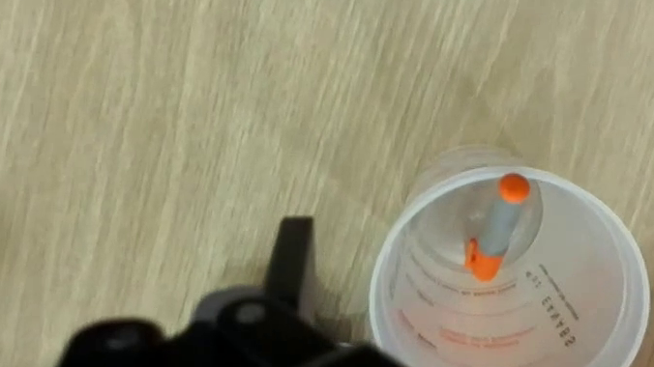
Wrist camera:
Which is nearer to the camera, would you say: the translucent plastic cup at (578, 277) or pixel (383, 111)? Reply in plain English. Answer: In this photo, of the translucent plastic cup at (578, 277) and pixel (383, 111), the one closer to the camera is the translucent plastic cup at (578, 277).
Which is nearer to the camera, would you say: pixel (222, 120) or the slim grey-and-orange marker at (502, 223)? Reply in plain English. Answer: In this photo, of pixel (222, 120) and the slim grey-and-orange marker at (502, 223), the one closer to the camera is the slim grey-and-orange marker at (502, 223).
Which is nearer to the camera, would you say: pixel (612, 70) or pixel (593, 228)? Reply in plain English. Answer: In this photo, of pixel (612, 70) and pixel (593, 228), the one closer to the camera is pixel (593, 228).
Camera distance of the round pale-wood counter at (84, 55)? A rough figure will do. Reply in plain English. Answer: The distance between the lens and the round pale-wood counter at (84, 55) is 34 cm.
